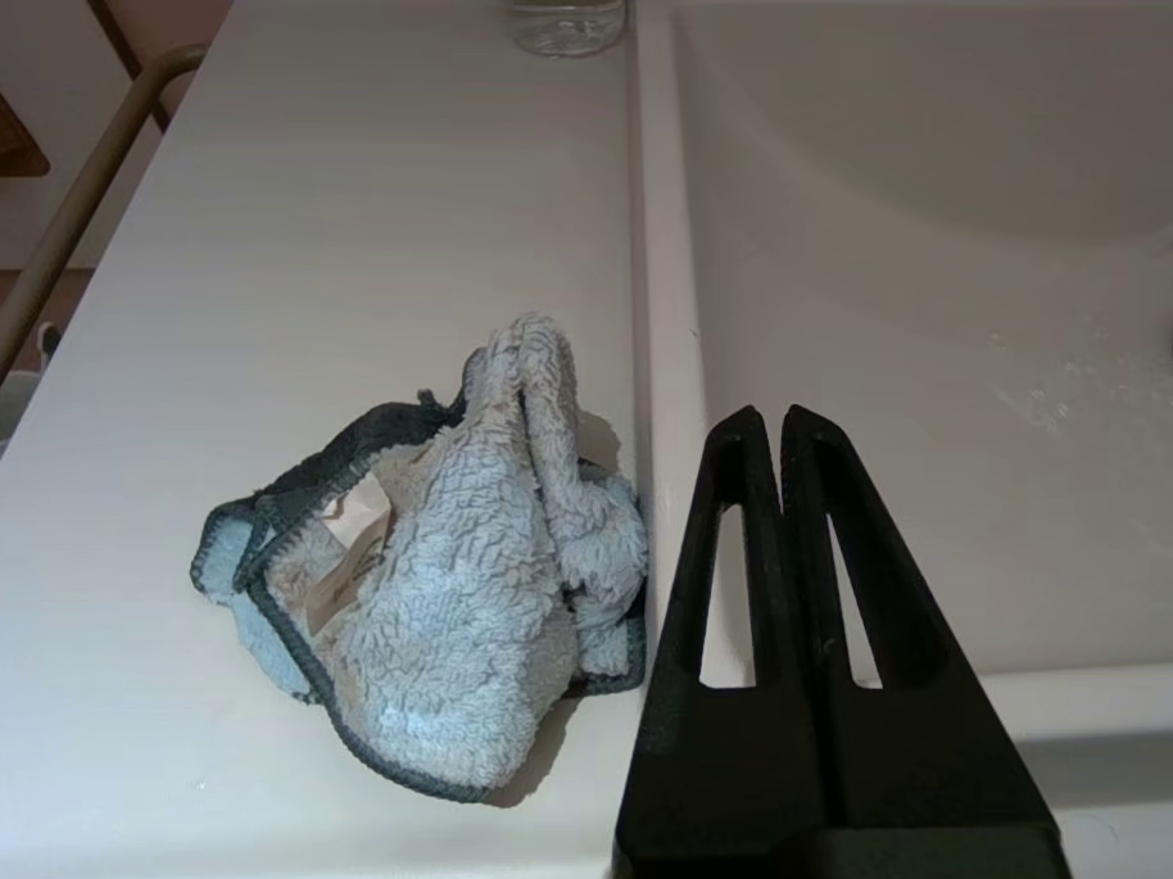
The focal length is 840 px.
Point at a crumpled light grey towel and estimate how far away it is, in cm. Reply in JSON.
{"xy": [442, 563], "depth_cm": 19.1}
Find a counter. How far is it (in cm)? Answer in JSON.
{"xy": [327, 230], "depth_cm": 37.9}
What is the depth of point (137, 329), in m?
0.34
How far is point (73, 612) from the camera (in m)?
0.26
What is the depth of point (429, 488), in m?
0.20
